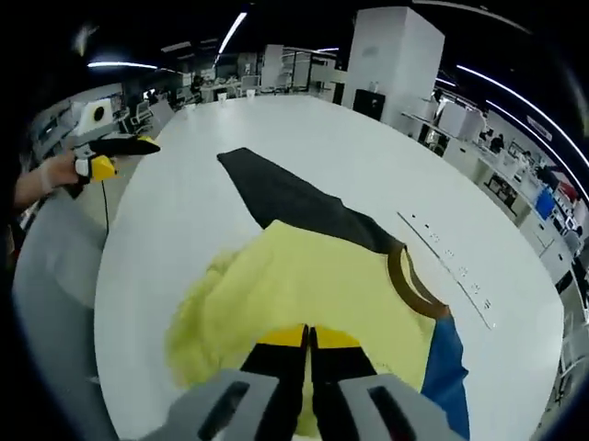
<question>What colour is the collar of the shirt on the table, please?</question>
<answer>Brown</answer>
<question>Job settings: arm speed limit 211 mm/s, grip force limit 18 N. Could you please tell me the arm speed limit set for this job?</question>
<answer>The arm speed limit is 211 mm/s.</answer>
<question>Is the white worktop at (386, 175) in front of the blue sleeve at (447, 367), as seen from the camera?</question>
<answer>No</answer>
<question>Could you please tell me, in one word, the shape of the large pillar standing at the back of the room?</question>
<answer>Rectangular</answer>
<question>Determine the distance from the white worktop at (386, 175) to the blue sleeve at (447, 367).</question>
<answer>17.2 inches</answer>
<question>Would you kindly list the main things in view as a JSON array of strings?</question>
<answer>["shirt", "white table", "gripper jaws", "hand-held gripper", "person's hand", "white pillar", "ceiling lights", "office chairs"]</answer>
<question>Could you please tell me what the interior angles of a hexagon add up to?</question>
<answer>The interior angles of a hexagon add up to 720 degrees.</answer>
